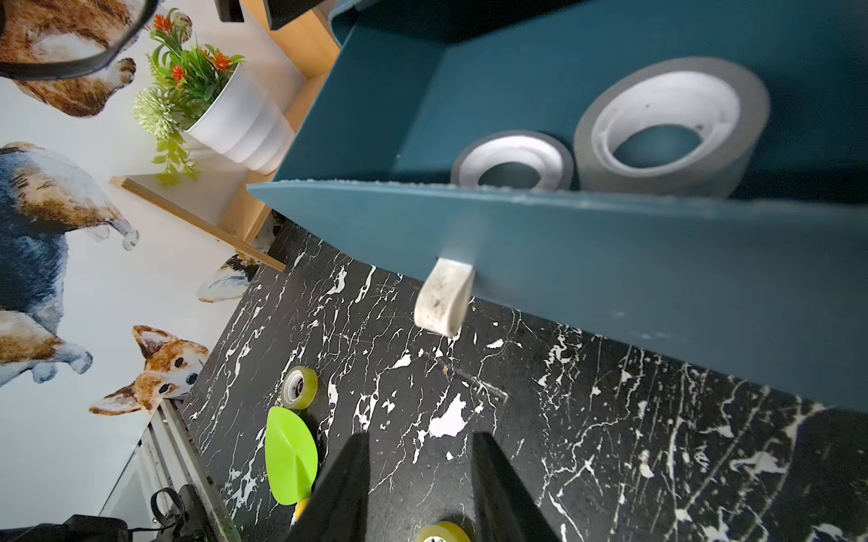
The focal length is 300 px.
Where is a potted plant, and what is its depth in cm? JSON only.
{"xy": [206, 100], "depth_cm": 43.4}
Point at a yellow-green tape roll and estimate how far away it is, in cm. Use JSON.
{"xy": [299, 385], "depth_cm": 37.2}
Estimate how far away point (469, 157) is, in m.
0.131
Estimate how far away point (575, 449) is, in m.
0.211
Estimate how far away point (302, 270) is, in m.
0.483
